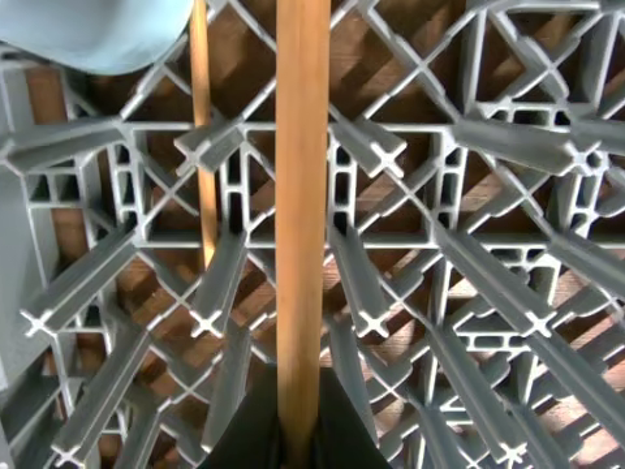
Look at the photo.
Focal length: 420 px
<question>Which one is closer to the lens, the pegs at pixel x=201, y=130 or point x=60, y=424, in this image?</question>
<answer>The pegs at pixel x=201, y=130</answer>
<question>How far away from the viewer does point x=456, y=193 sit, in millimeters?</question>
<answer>202 millimeters</answer>
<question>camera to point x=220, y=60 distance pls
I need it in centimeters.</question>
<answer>18.3 centimeters</answer>
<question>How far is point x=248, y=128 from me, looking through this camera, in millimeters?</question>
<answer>185 millimeters</answer>
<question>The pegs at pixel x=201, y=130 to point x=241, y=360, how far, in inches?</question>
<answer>4.2 inches</answer>
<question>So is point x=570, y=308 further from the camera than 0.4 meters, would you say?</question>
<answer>No</answer>
